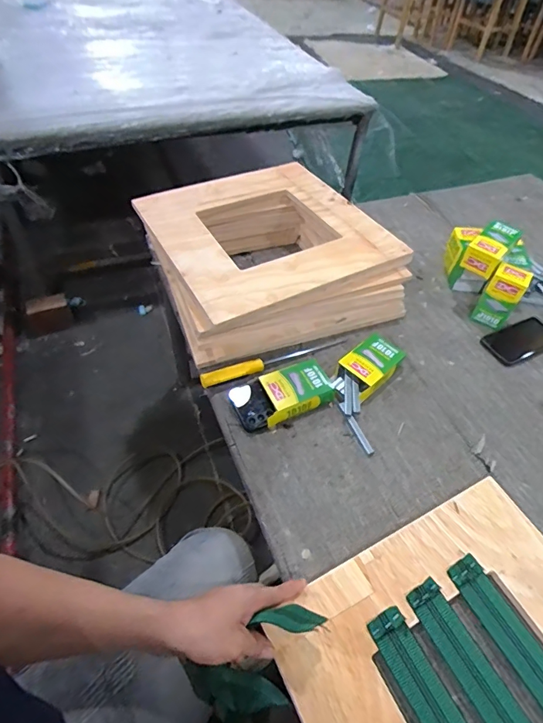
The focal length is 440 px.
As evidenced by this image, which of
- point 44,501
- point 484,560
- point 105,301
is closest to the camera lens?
point 484,560

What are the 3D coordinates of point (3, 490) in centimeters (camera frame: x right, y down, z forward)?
(-68.4, 32.8, 113.2)

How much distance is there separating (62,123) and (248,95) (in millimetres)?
558

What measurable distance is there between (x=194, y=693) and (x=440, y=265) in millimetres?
956

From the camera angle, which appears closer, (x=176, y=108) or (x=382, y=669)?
(x=382, y=669)

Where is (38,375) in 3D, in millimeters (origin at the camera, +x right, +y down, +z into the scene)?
(-722, 43, 1375)

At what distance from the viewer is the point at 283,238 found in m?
1.037

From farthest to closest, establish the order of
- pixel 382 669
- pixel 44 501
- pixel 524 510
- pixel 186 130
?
pixel 186 130, pixel 44 501, pixel 524 510, pixel 382 669

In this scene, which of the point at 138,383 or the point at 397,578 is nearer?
the point at 397,578

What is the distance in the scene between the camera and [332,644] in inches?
20.42

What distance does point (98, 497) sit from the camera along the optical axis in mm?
1161

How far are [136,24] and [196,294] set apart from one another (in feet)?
5.274

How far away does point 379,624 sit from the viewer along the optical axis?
53.4 cm

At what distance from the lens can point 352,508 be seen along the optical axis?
0.644 m

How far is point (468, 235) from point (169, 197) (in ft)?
2.124

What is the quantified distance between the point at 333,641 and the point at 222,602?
14.8 centimetres

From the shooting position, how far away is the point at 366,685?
0.495 metres

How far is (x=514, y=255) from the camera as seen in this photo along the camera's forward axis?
0.922m

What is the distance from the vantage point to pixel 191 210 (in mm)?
911

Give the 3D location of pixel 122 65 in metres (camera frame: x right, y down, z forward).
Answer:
(-0.494, -0.984, 1.473)

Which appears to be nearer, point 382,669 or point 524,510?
point 382,669

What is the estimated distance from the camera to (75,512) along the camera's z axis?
3.694 feet

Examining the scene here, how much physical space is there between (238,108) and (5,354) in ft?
3.536
